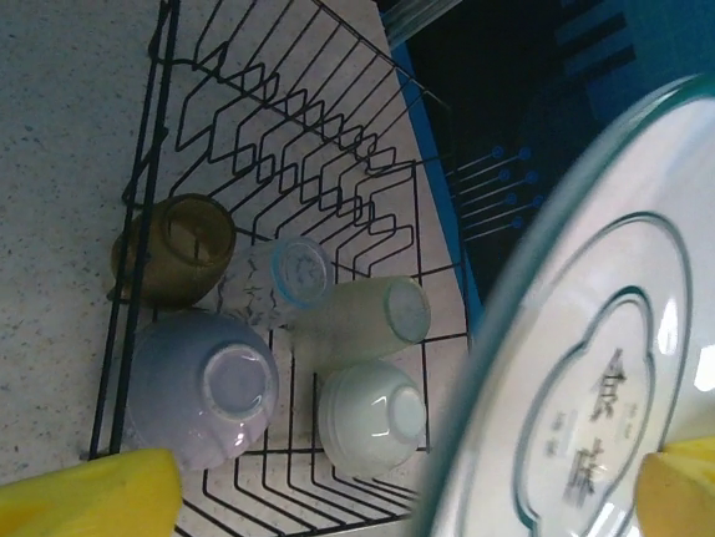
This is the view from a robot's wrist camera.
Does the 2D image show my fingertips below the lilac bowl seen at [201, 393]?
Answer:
Yes.
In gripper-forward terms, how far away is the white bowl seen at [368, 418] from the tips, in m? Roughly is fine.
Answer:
0.26 m along the approach axis.
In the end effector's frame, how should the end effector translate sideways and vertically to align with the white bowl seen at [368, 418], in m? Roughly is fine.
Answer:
You'd move 0.03 m left and 0.21 m down.
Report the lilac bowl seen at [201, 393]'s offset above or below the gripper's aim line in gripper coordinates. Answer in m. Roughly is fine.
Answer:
Move the gripper 0.12 m down.
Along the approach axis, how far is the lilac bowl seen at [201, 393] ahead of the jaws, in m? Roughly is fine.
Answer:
0.17 m ahead.
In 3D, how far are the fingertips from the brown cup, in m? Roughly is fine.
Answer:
0.26 m from the fingertips.
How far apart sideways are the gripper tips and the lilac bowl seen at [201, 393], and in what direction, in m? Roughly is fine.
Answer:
Around 0.13 m left.
